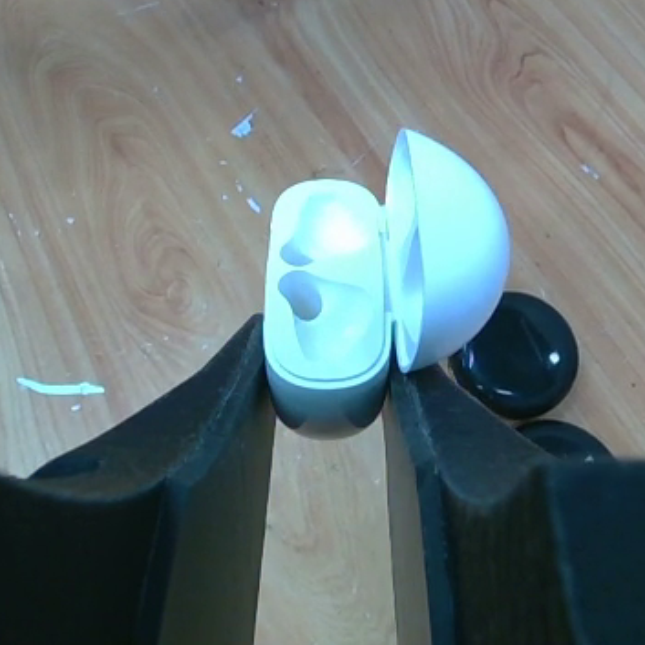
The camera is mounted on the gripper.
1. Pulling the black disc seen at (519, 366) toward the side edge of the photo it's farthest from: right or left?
Left
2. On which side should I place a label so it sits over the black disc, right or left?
Right
